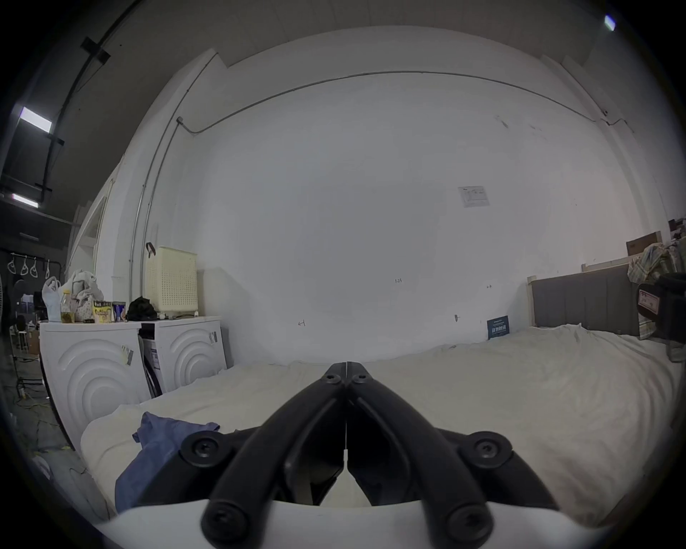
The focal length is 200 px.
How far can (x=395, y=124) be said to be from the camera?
52.87 inches

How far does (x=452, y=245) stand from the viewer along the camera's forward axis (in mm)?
1178

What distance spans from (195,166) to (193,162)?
0.112 meters

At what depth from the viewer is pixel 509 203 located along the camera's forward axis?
1.130 metres

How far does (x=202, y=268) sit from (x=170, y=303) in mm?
500

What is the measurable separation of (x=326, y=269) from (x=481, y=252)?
3.394 feet

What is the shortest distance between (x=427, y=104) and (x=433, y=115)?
0.168m

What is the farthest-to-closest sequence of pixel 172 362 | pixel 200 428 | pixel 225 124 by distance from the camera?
pixel 225 124 > pixel 172 362 > pixel 200 428

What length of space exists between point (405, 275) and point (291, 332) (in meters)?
0.820

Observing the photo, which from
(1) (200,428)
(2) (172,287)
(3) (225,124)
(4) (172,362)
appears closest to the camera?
(1) (200,428)

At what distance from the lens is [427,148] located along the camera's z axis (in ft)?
4.198

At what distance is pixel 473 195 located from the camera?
1.185 metres

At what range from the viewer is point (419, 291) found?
3.865 feet

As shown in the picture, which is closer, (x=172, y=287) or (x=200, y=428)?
(x=200, y=428)

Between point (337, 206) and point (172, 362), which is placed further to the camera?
point (337, 206)

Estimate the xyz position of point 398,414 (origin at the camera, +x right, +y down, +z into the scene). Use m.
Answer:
(0.020, 0.050, 0.060)

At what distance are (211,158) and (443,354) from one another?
2630 millimetres

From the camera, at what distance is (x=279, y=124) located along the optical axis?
151.8cm

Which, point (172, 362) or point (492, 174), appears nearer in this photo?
point (172, 362)

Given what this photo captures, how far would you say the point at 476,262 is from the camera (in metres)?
1.138

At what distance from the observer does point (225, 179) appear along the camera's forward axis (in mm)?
1534

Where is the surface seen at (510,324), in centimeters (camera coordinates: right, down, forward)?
(111.6, 33.1, 103.9)

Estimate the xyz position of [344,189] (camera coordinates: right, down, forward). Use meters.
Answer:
(0.009, -0.589, 1.329)
